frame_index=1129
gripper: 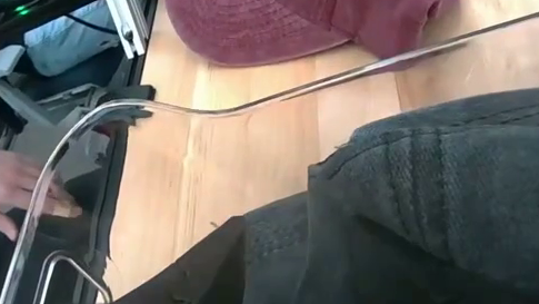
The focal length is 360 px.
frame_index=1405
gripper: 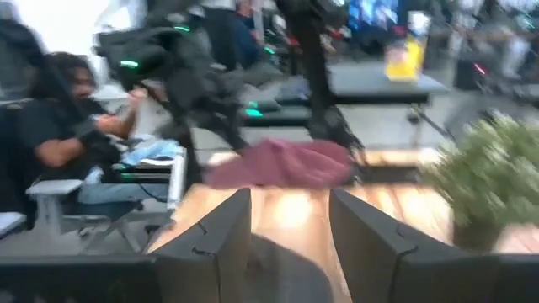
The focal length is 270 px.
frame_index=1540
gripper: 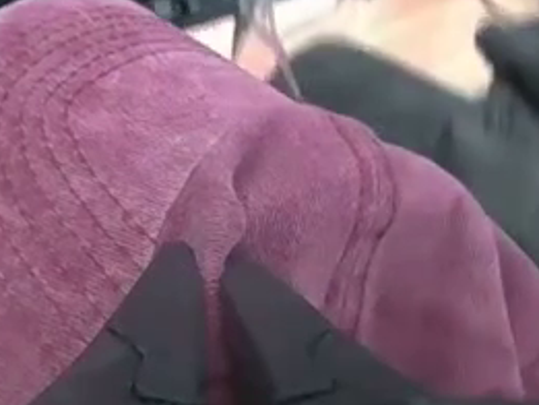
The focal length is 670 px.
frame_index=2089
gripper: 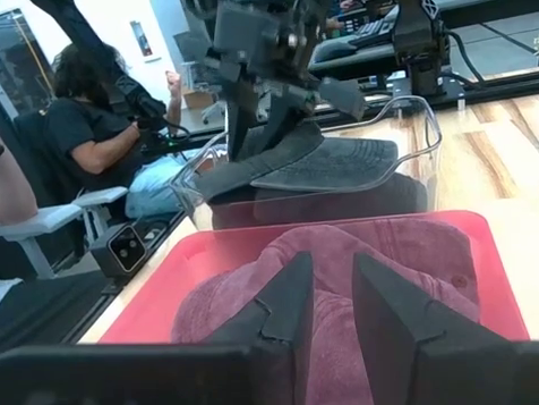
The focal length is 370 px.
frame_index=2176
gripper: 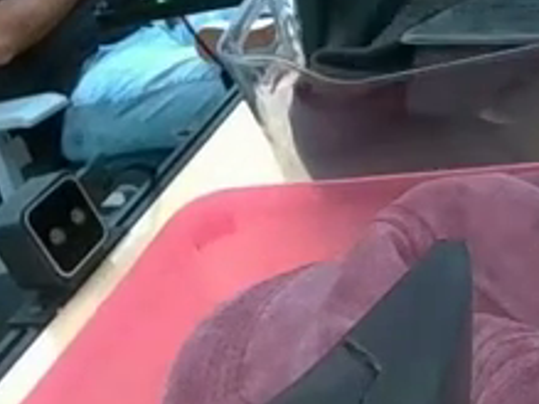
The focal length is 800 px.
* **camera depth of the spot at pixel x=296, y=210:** 34 centimetres
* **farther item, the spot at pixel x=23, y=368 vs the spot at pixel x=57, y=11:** the spot at pixel x=57, y=11
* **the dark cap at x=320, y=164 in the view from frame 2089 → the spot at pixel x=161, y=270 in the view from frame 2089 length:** 17 centimetres
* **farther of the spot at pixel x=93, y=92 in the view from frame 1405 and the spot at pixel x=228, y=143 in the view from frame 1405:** the spot at pixel x=93, y=92 in the view from frame 1405
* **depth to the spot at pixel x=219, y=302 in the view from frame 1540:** 9 centimetres
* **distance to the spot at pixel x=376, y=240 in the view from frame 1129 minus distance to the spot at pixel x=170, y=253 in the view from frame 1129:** -10 centimetres
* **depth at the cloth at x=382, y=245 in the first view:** 8 centimetres
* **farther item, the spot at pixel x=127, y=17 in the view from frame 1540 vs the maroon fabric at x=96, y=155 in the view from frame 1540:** the spot at pixel x=127, y=17 in the view from frame 1540
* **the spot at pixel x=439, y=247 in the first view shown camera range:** 9 centimetres
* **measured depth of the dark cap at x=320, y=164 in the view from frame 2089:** 33 centimetres
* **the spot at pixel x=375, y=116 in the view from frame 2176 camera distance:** 33 centimetres
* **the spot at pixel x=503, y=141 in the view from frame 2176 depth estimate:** 32 centimetres
